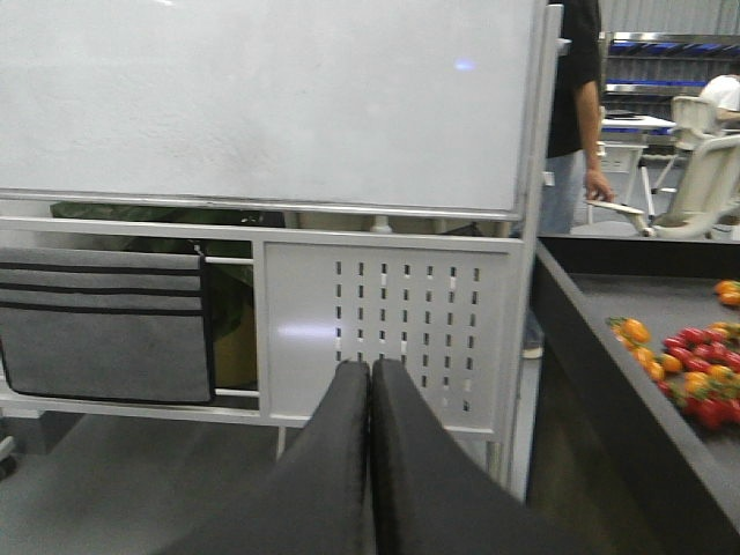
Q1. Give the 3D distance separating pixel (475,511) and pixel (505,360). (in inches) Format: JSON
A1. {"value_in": 38.4}

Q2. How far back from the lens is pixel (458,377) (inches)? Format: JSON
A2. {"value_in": 40.6}

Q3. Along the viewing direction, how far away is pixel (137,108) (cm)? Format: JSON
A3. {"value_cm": 91.9}

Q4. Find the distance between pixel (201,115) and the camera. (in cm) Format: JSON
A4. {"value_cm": 91.5}

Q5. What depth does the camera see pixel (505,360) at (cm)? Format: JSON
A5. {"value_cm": 100.2}

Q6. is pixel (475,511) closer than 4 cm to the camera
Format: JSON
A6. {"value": false}

